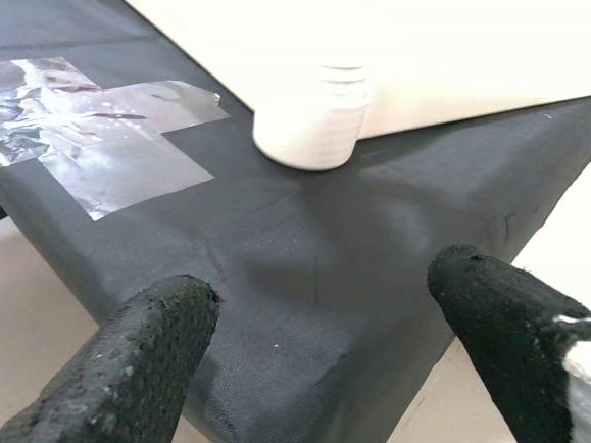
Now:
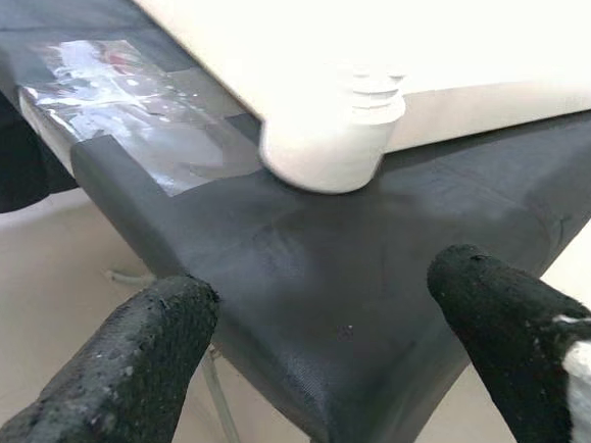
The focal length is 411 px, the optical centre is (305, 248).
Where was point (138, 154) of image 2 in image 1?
[66, 177]
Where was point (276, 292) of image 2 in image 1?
hidden
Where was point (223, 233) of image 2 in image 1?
[151, 254]
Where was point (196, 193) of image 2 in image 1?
[126, 214]
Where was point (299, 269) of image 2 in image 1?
[230, 286]
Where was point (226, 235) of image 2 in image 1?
[154, 256]
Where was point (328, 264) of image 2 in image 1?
[261, 279]
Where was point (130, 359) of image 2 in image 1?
on the gripper
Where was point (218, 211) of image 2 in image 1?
[149, 231]
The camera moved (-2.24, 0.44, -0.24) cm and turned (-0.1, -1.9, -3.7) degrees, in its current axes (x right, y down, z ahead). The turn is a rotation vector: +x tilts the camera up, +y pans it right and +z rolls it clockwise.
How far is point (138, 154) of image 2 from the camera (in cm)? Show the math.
Match in image 1: (66, 177)
Lens distortion: small
Without the rotation = (66, 177) rotated by (0.1, 1.9, 3.7) degrees = (89, 163)
Parallax in x = 89 - 138 = -49 px
Pixels from centre = 89 - 305 = -216 px
Depth = (focal length × move right - pixels from centre × move ahead) / parallax = (411 × (-2.24) - (-216) × (-0.24)) / (-49) = (-920.64 - 51.84) / (-49) = -972.48 / (-49) = 19.8 cm
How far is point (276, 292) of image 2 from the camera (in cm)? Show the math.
Match in image 1: hidden, so can't triangulate
Depth by eye ≈ 15.4 cm
